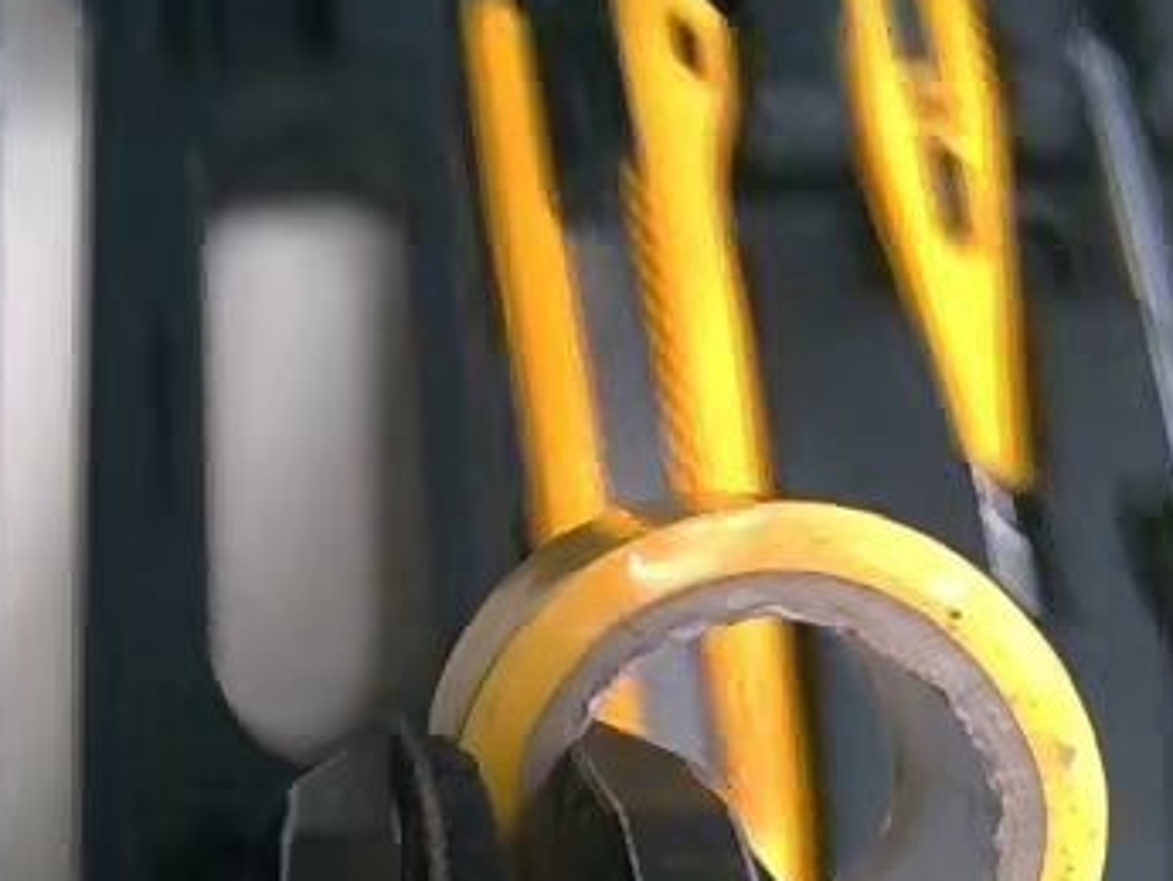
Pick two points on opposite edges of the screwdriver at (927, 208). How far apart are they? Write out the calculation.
True size ≈ 1.8 cm
Opposite edges: (876, 218), (1009, 193)
Apparent size = sqrt((1009 - 876)^2 + (218 - 193)^2) = 135 px
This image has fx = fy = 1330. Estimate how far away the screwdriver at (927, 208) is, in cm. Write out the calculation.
Depth = focal length * true size / apparent size = 1330 * 1.8 / 135 = 17.7 cm
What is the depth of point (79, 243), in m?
0.159
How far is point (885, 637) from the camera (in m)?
0.092
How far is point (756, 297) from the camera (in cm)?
16.7
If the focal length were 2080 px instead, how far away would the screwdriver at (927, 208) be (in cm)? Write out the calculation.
Depth = focal length * true size / apparent size = 2080 * 1.8 / 135 = 27.7 cm
